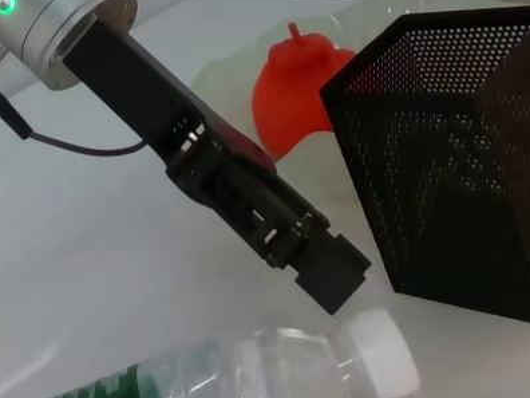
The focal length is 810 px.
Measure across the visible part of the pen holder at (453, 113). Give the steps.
Physical span: about 13.2 cm
Edge pixels: (443, 13), (463, 306)
Apparent span = sqrt((463 - 443)^2 + (306 - 13)^2) = 294 px
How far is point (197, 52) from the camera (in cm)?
82.7
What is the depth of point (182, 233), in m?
0.513
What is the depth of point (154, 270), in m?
0.488
